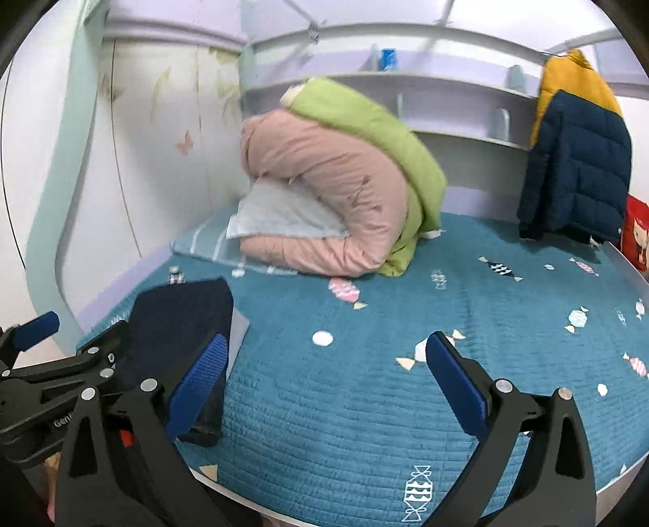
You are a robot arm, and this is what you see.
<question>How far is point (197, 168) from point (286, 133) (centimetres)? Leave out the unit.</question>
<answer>42.8</answer>
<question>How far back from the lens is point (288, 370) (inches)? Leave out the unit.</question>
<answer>17.7</answer>
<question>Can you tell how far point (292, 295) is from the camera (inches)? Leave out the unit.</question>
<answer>25.4</answer>
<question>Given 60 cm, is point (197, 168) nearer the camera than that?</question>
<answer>No.</answer>
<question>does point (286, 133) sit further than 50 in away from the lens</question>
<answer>No.</answer>
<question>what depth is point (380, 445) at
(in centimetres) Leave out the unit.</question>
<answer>31.0</answer>
